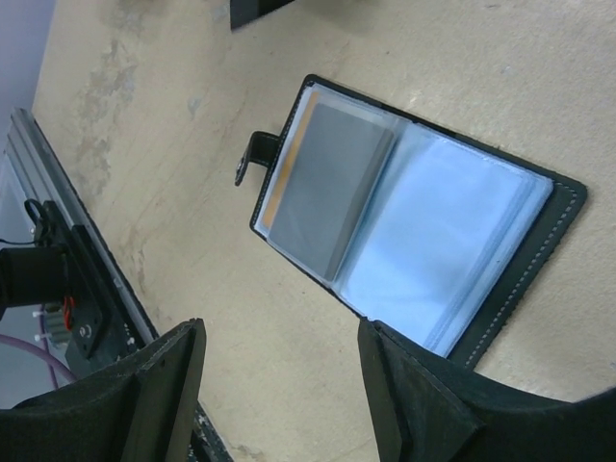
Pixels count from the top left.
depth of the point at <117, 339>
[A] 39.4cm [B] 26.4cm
[A] 39.4cm
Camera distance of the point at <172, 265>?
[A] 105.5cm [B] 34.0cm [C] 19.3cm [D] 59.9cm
[B] 34.0cm
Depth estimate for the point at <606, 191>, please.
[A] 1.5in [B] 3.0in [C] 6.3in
[C] 6.3in
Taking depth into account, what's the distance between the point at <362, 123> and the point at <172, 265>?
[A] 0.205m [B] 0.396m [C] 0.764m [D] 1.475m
[A] 0.205m
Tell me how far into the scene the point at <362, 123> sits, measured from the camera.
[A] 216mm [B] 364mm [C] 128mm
[A] 216mm
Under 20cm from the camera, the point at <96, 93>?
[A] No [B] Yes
[A] No
